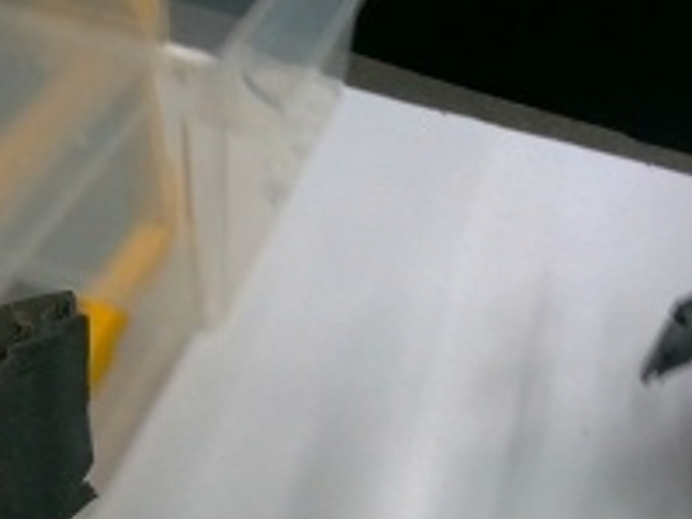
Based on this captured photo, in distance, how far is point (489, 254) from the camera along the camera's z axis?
385 mm

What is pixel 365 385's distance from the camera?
0.324m

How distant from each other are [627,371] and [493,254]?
0.089m

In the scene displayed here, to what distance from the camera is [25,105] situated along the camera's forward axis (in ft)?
0.489

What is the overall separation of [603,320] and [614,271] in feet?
0.117

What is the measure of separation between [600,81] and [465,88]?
0.227m

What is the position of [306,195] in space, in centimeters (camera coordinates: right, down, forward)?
(-2.1, -3.4, 40.3)

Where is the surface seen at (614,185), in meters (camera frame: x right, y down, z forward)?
(0.156, -0.043, 0.432)

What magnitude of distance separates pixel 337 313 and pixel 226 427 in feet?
0.252

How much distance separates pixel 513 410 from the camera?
0.322 metres

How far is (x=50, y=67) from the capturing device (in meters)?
0.140

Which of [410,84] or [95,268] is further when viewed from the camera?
[410,84]

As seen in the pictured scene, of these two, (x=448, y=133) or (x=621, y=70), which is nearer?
(x=448, y=133)

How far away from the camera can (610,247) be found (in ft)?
1.301

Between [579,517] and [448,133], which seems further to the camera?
[448,133]

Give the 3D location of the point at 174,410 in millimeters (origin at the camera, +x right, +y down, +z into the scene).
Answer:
(-70, 62, 308)

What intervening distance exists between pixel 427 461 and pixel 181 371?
110mm

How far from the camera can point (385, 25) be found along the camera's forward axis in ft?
4.179

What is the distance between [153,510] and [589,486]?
0.173 m

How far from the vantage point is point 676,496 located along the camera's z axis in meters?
0.300

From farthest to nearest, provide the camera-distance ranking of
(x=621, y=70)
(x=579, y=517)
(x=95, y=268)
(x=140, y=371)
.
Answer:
(x=621, y=70) > (x=140, y=371) > (x=579, y=517) > (x=95, y=268)

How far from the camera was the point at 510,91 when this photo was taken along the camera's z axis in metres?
1.303

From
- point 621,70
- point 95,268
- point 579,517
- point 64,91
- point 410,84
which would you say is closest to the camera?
point 64,91
